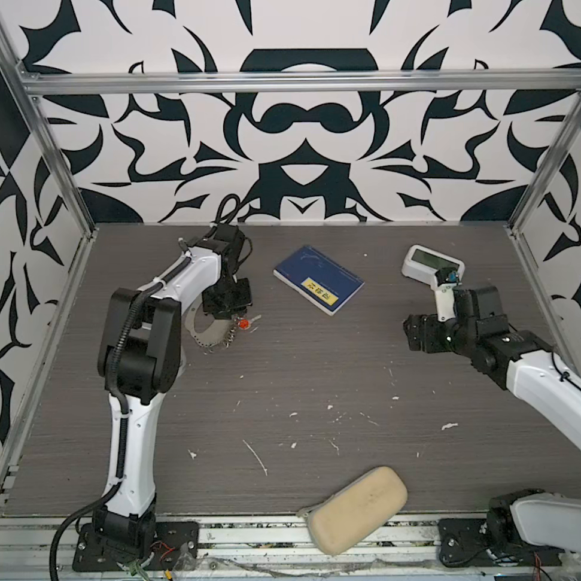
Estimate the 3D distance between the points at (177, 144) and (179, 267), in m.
0.504
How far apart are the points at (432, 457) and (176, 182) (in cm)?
86.1
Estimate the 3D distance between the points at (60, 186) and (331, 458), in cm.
90.0
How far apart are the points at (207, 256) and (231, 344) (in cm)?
31.9
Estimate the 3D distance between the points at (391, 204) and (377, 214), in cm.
5.1
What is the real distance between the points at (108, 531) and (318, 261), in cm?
71.9
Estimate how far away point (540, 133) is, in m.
1.058
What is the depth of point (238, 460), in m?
0.851
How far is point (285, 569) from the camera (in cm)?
73.9
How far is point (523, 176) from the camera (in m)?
1.159
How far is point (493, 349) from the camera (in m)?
0.619
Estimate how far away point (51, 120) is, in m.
1.018
